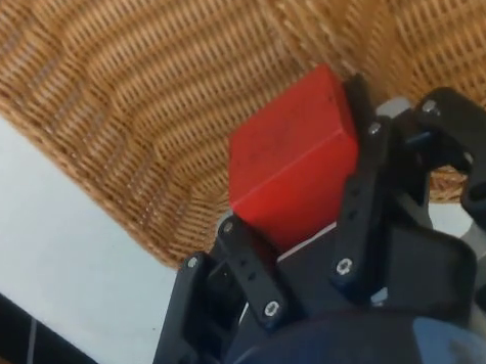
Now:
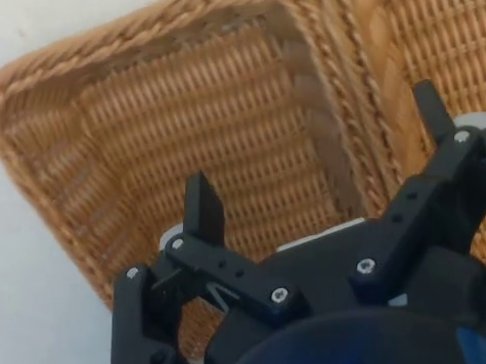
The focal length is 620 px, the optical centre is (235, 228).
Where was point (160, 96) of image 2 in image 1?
out of view
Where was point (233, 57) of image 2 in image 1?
out of view
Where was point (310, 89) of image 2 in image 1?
out of view
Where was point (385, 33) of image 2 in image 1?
out of view
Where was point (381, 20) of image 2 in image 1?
out of view
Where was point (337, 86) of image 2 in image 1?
out of view
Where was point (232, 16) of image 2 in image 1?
out of view
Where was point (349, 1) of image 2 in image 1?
out of view
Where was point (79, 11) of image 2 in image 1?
out of view
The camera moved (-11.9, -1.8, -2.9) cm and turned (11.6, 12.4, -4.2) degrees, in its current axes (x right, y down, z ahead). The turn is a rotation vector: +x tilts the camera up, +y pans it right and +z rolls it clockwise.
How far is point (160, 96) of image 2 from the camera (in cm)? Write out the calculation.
Match in image 1: out of view, so can't triangulate
Depth ≈ 38.4 cm
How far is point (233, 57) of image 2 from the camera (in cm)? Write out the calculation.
Match in image 1: out of view, so can't triangulate
Depth ≈ 36.7 cm
